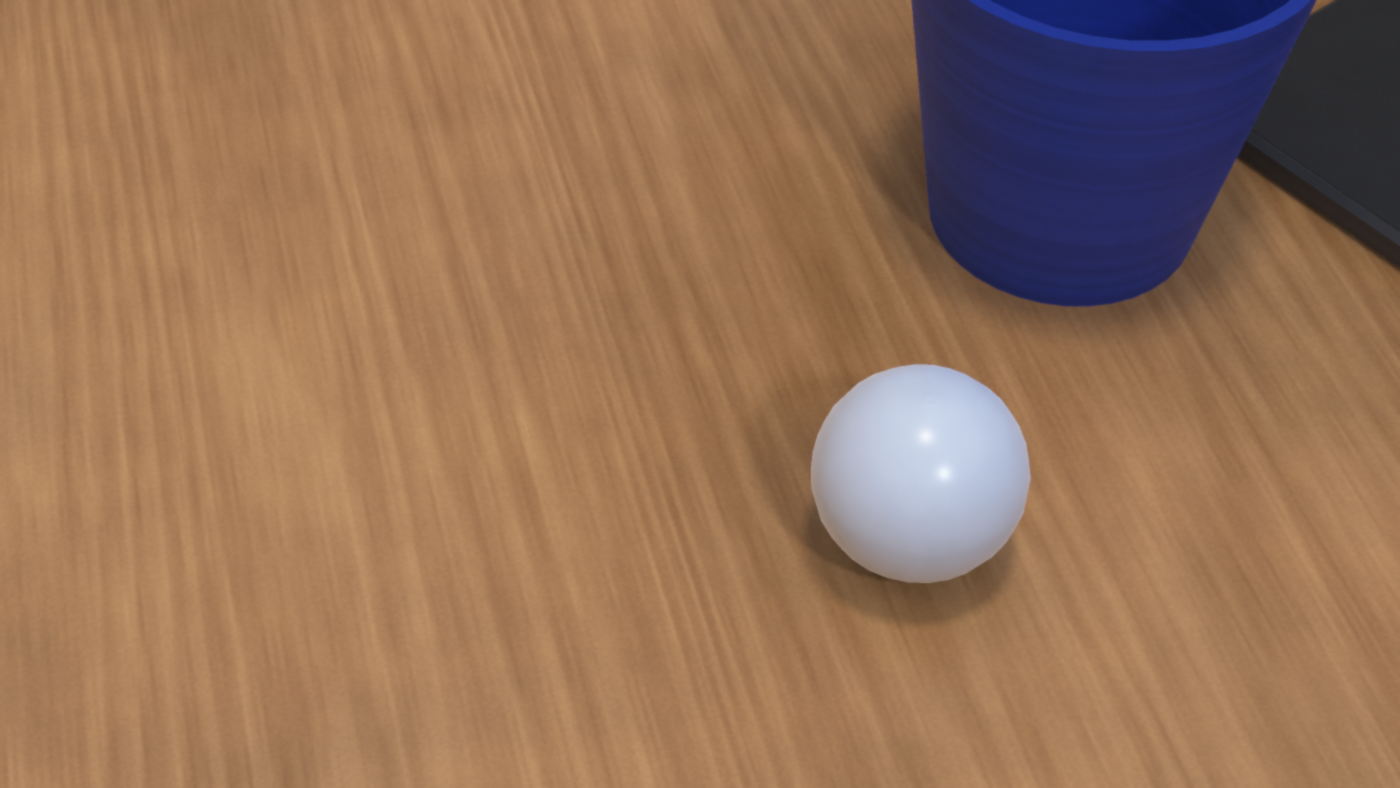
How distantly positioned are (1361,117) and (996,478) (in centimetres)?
16.2

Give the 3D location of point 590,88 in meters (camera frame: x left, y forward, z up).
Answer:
(0.025, 0.486, 0.071)

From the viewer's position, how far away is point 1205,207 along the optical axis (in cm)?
42.9

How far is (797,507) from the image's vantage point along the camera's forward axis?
40.2 cm

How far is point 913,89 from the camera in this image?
0.487 meters

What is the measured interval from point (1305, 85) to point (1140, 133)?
0.103 metres

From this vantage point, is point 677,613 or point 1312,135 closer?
point 677,613

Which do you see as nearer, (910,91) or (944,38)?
(944,38)

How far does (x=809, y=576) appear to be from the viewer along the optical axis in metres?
0.391

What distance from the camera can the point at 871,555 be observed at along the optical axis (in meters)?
0.372

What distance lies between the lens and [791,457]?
1.346 ft

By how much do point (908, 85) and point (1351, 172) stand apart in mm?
102

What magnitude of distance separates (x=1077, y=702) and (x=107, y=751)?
0.559 feet

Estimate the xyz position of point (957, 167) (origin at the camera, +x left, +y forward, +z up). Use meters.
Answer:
(-0.052, 0.423, 0.046)

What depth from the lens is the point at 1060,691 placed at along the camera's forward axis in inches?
14.72

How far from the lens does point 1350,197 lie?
0.452m

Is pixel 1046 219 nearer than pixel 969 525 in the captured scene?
No
